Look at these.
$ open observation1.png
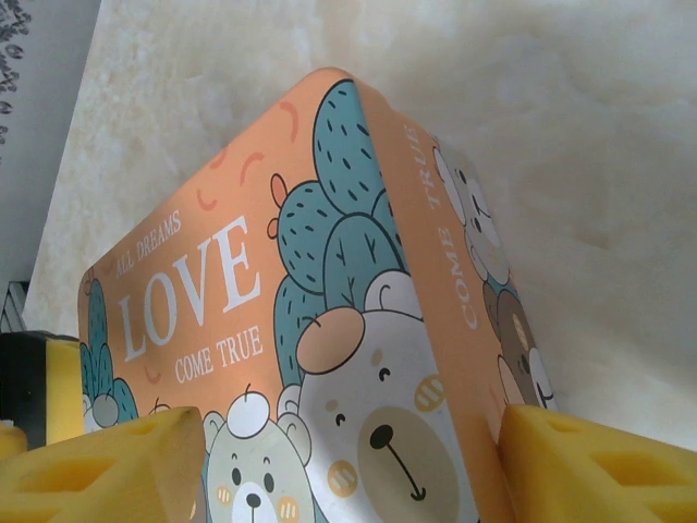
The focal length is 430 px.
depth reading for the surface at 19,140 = 477 mm.
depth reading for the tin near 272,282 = 111 mm.
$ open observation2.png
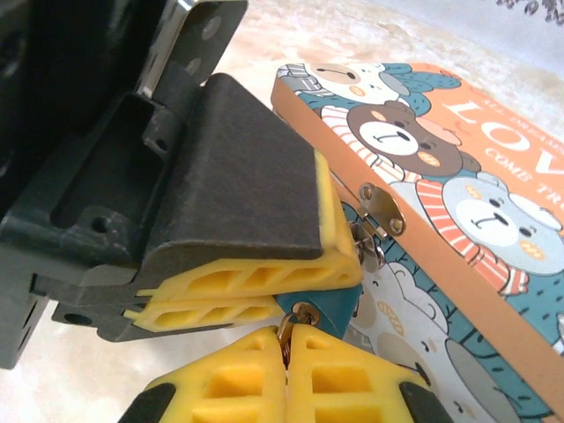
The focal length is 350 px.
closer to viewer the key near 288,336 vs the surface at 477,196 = The key near 288,336.
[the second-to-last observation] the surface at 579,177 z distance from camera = 133 mm.
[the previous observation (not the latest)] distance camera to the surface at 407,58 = 177 mm.
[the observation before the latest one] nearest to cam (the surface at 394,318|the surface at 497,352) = The surface at 394,318.
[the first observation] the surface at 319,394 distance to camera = 98 mm.
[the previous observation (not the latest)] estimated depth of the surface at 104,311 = 183 mm.
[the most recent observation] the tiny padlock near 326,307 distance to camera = 97 mm.
